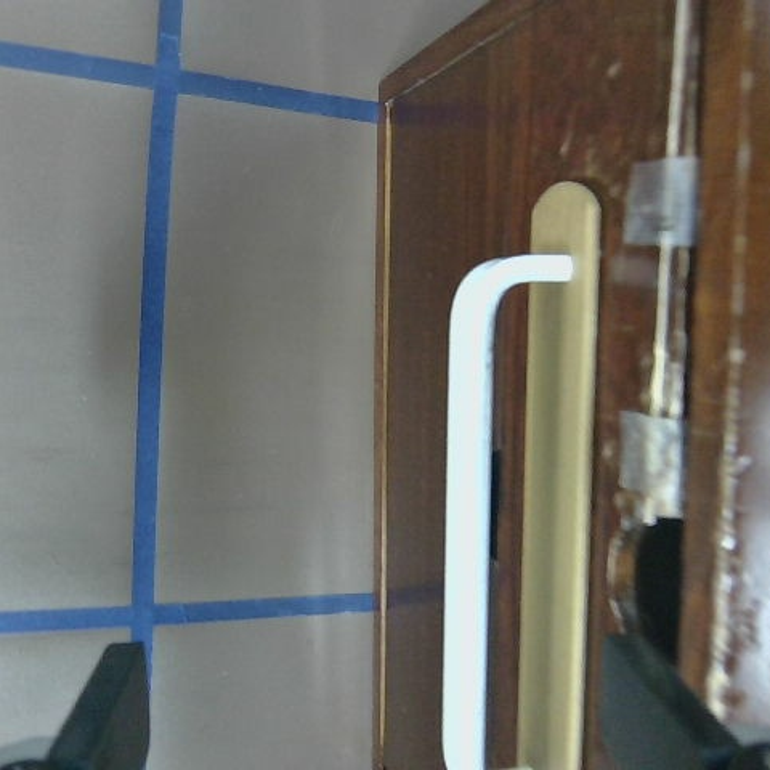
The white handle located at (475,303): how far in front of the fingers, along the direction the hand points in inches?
The white handle located at (475,303): 2.0 inches.

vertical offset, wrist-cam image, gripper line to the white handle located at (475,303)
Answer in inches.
3.0 inches up in the wrist view.

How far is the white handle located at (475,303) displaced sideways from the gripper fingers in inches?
Close to 1.2 inches to the right.

